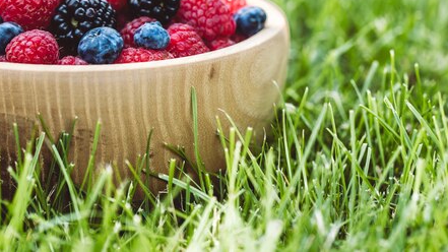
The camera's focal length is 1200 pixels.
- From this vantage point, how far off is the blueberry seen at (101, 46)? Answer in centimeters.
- 38.2 centimeters.
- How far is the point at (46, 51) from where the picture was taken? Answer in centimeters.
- 38.2 centimeters.
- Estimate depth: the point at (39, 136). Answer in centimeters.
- 37.6 centimeters.
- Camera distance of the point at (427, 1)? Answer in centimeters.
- 57.5 centimeters.
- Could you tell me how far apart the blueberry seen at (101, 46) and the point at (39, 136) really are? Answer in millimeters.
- 34 millimeters.
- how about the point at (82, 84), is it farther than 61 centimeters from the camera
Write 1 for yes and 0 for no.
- 0
